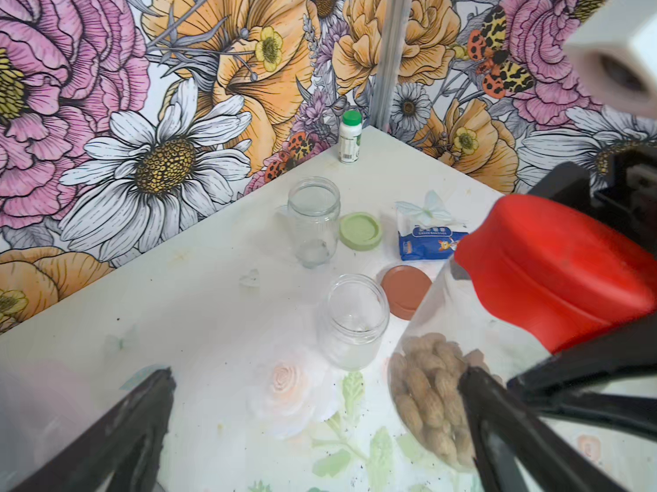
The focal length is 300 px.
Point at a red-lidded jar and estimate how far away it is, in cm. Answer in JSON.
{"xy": [543, 280], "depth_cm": 10.3}
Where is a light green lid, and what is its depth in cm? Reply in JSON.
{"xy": [361, 232], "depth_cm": 56.3}
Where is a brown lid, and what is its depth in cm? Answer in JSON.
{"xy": [405, 281], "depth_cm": 47.4}
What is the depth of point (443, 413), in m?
0.151
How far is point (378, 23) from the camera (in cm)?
67.6
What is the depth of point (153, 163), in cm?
46.8
